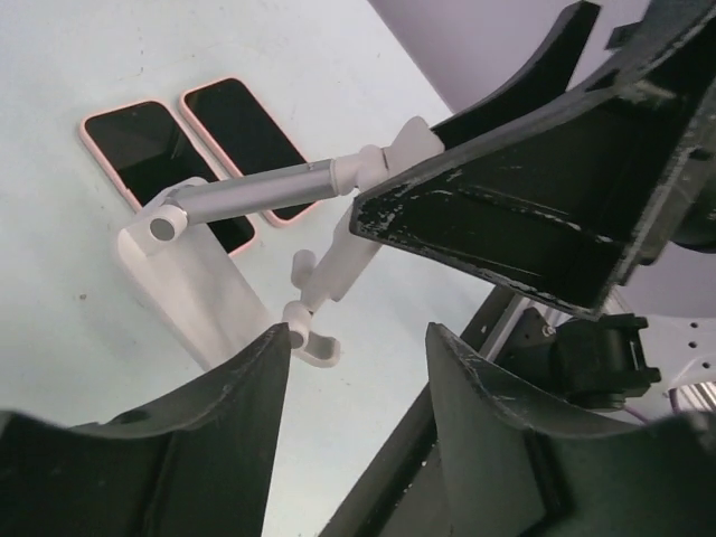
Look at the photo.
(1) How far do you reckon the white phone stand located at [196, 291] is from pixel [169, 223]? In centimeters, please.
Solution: 3.5 centimeters
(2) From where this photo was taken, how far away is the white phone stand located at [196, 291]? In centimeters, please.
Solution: 18.5 centimeters
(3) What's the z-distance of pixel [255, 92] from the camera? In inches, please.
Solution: 17.8 inches
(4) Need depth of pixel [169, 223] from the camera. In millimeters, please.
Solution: 162 millimeters
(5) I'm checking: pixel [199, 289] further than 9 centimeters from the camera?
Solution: yes
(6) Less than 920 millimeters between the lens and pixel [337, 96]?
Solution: yes
